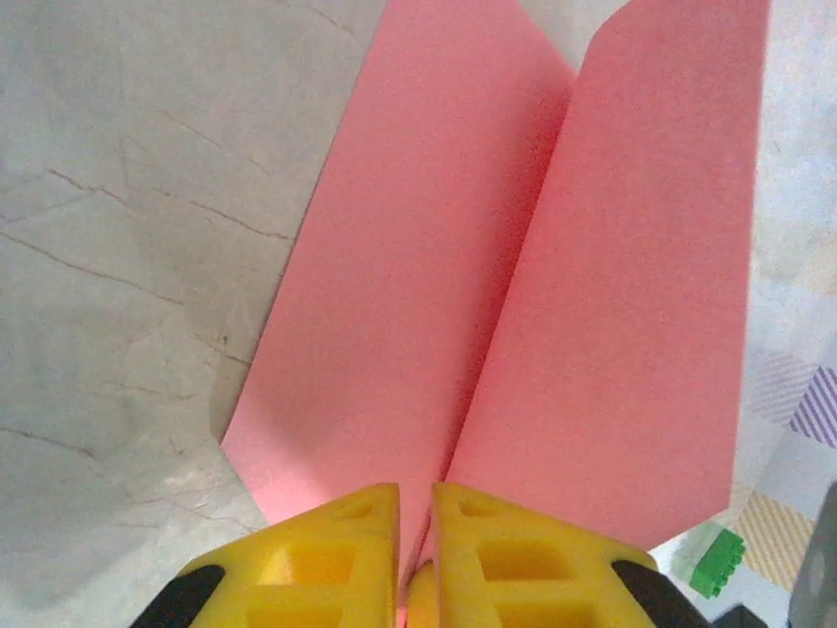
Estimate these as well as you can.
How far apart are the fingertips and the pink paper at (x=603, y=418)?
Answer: 1.7 inches
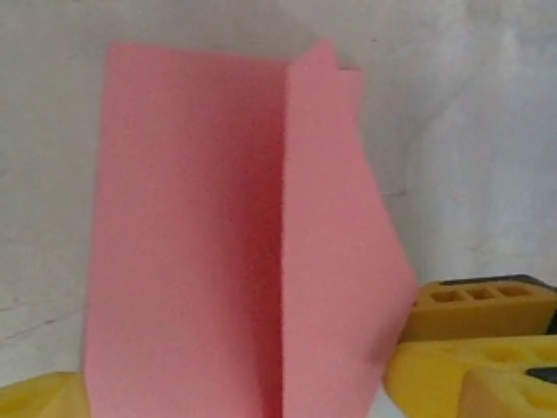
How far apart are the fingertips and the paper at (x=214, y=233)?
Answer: 2.6 inches
